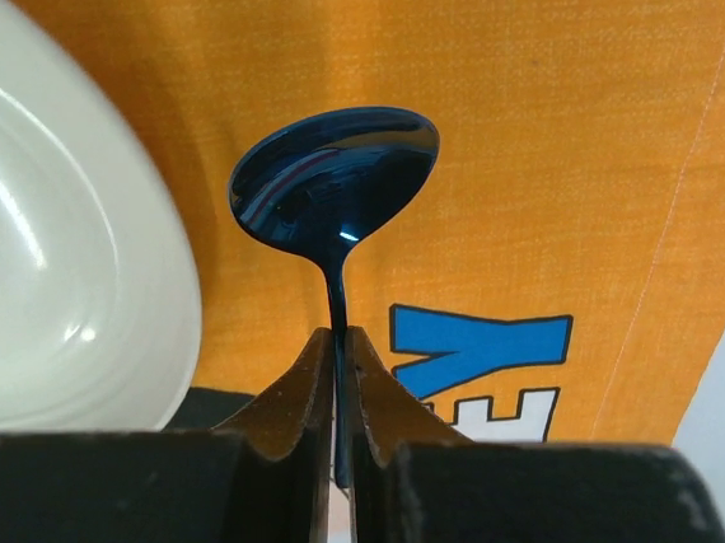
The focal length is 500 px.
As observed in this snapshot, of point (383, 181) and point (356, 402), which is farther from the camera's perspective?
point (383, 181)

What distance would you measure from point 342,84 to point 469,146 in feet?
0.145

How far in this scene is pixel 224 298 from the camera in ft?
0.578

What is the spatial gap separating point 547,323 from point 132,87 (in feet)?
0.554

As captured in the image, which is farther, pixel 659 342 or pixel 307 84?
pixel 659 342

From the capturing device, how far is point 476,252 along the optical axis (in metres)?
0.178

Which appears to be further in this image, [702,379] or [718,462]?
[718,462]

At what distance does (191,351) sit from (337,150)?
0.264ft

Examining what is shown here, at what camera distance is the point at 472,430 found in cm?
23.4

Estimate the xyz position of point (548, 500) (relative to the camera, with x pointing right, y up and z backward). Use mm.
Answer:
(12, -14, -31)

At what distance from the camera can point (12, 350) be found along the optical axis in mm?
172

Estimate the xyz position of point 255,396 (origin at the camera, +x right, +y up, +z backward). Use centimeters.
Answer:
(-4.4, -5.1, -20.4)

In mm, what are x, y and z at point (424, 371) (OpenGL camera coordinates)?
(26, -42, -209)

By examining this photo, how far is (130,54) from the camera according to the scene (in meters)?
0.129

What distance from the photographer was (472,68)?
14.2 cm

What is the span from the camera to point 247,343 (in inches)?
7.44

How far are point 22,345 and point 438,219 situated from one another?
0.152 metres

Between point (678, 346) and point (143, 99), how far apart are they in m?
0.230

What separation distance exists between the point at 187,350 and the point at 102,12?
0.316 ft

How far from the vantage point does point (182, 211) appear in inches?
6.13

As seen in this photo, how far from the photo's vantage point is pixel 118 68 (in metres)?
0.131

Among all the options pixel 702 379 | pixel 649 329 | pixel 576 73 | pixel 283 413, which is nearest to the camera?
pixel 283 413

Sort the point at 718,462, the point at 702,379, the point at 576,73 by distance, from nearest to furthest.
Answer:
the point at 576,73 < the point at 702,379 < the point at 718,462
